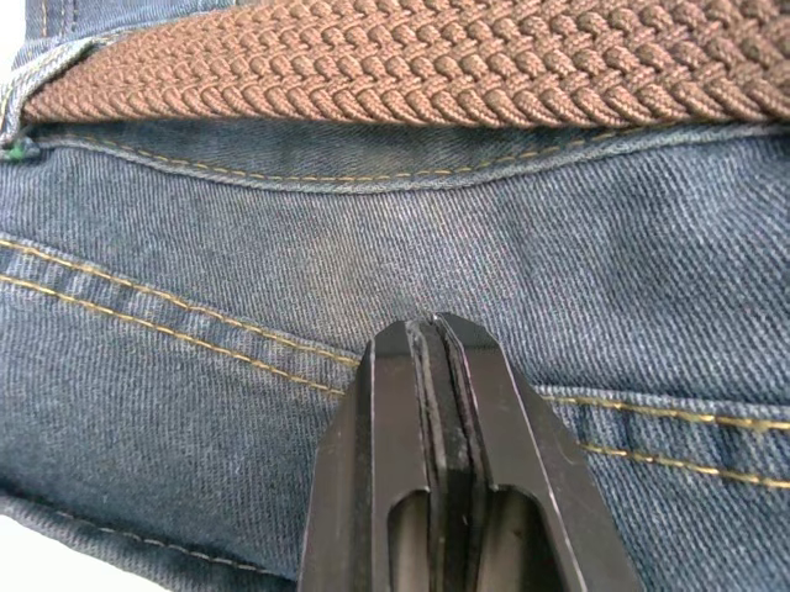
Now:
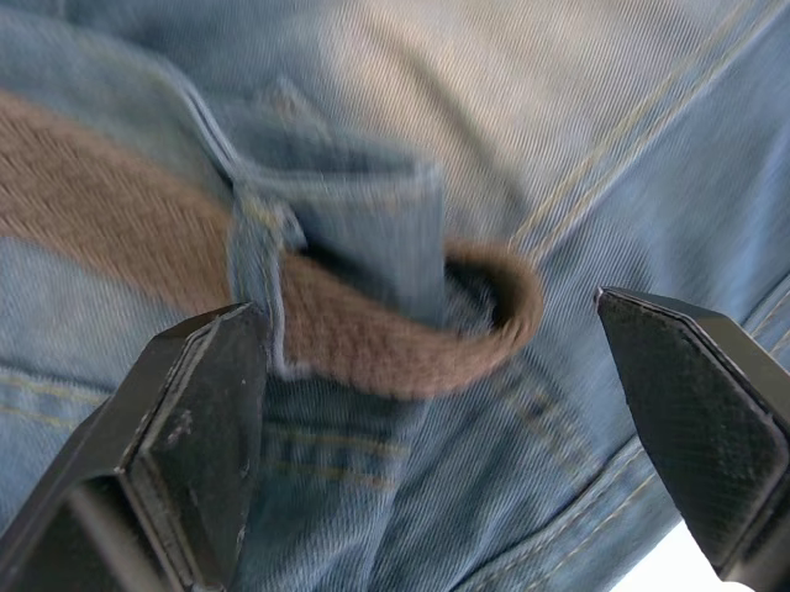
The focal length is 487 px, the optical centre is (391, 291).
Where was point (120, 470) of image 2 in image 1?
on the gripper
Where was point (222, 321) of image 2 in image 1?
on the gripper
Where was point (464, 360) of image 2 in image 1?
out of view
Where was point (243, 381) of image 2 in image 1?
on the gripper
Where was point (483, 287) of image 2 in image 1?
out of view
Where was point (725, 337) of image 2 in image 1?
on the gripper
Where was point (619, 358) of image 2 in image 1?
on the gripper
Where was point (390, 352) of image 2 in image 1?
out of view
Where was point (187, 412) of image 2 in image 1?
on the gripper
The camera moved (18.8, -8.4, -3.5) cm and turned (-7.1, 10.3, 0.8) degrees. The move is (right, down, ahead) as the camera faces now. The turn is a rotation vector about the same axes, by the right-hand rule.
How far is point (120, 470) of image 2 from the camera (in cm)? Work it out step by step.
Same point in image 1: it moves with the camera, so can't triangulate
Depth ~ 5.4 cm
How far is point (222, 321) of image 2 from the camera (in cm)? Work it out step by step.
Same point in image 1: it moves with the camera, so can't triangulate
Depth ~ 7.8 cm
